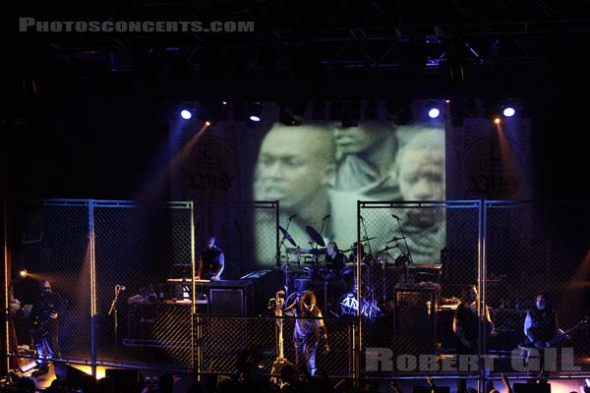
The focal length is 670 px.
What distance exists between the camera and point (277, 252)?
18.9 metres

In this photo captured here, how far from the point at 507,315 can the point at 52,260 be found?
10277 millimetres

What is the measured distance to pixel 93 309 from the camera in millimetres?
10820

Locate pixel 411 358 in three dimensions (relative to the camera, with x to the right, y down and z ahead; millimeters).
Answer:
(2237, 3105, 12883)

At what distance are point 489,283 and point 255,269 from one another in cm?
722

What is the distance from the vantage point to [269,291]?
18969mm

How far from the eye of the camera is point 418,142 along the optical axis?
19.4m

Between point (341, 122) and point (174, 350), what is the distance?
8.25 meters

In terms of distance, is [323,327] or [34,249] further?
[34,249]

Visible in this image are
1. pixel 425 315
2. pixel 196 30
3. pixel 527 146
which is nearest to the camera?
pixel 196 30

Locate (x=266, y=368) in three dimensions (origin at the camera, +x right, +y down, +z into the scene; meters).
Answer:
(-0.53, 3.29, 12.80)

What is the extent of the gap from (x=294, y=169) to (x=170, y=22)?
31.1 feet

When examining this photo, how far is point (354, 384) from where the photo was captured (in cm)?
991

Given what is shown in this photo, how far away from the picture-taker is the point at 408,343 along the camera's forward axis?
13.6m

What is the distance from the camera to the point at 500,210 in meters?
18.2

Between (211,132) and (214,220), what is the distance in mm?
2670

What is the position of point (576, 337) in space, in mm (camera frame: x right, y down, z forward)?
(6063, 3037, 14445)

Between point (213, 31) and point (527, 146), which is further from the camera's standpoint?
point (527, 146)

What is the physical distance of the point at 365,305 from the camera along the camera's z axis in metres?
16.1

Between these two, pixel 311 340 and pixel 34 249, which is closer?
pixel 311 340

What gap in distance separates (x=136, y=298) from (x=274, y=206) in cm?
642

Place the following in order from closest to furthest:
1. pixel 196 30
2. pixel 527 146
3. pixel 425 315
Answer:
pixel 196 30
pixel 425 315
pixel 527 146

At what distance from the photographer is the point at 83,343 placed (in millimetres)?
14781
